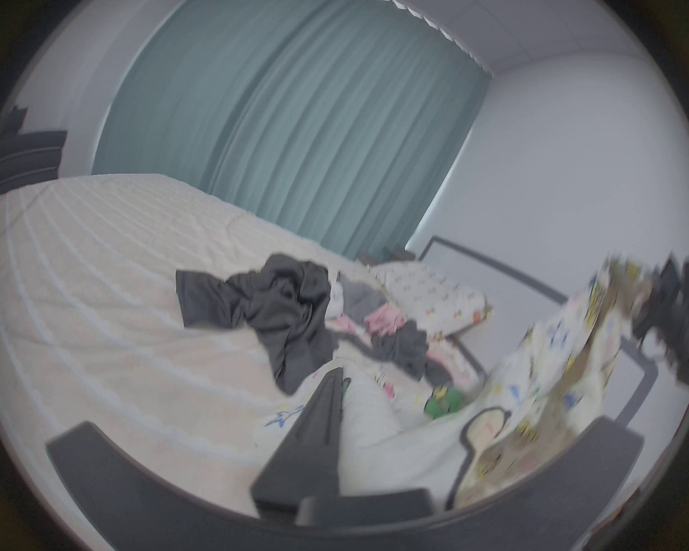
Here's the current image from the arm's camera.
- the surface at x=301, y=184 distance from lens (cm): 129.8
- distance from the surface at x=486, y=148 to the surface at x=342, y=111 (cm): 115.0
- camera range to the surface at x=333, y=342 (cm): 38.9
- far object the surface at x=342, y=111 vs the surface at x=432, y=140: surface at x=432, y=140
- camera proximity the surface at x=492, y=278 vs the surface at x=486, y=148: surface at x=492, y=278
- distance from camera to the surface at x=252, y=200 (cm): 127.5
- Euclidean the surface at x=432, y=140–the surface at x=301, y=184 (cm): 118.9
